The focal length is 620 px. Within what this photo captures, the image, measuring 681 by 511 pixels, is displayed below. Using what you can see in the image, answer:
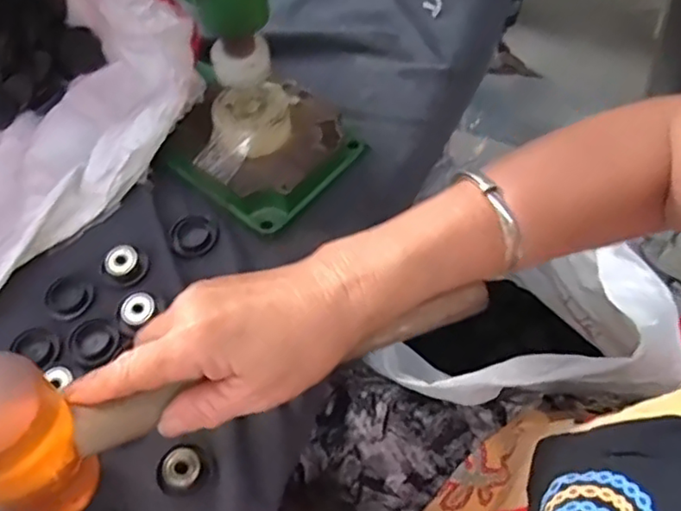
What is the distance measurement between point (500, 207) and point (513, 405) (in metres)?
0.226

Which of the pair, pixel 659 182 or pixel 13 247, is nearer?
pixel 659 182

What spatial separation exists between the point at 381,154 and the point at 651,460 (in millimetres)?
307

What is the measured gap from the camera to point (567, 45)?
4.517ft

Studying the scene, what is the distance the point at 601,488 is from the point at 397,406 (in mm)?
206

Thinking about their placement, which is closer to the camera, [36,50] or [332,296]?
[332,296]

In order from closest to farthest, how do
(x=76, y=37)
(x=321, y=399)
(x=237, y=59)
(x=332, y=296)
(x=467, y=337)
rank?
(x=332, y=296)
(x=237, y=59)
(x=321, y=399)
(x=76, y=37)
(x=467, y=337)

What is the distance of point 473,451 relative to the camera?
45.8cm

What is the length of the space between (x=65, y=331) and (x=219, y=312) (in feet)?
0.602

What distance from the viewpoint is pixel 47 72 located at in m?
0.519

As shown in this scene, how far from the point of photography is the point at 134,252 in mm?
437

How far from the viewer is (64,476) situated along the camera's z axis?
29.4cm

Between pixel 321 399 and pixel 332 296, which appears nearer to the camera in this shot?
pixel 332 296

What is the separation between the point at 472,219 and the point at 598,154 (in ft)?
0.254

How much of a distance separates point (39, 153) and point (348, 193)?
24.3 cm

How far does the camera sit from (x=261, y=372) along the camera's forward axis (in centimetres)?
29.0

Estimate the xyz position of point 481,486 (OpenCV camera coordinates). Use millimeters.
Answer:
(100, 165, 446)

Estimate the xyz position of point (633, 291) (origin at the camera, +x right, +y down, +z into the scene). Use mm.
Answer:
(232, 28, 500)

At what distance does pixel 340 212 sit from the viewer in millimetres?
473

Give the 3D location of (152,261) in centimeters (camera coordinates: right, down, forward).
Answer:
(-13.6, 0.4, 44.1)

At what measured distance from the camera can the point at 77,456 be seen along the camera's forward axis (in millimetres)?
300

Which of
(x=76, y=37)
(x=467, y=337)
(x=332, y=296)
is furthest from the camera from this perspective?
(x=467, y=337)

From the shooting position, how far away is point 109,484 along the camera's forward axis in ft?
1.180
